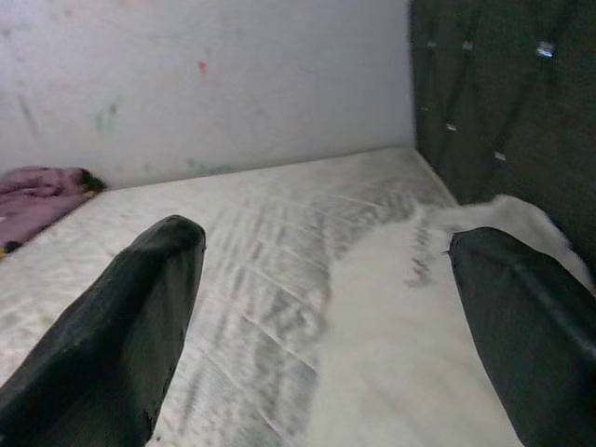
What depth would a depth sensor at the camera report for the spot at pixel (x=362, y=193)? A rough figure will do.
41 inches
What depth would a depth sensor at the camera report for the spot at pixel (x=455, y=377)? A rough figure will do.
12 inches
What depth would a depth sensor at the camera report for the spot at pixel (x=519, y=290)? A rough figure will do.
3 inches
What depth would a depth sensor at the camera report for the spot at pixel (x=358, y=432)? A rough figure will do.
11 inches
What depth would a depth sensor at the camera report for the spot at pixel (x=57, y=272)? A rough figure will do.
37 inches
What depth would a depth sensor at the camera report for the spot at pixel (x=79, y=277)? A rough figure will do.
36 inches
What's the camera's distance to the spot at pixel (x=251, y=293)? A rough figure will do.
28 inches
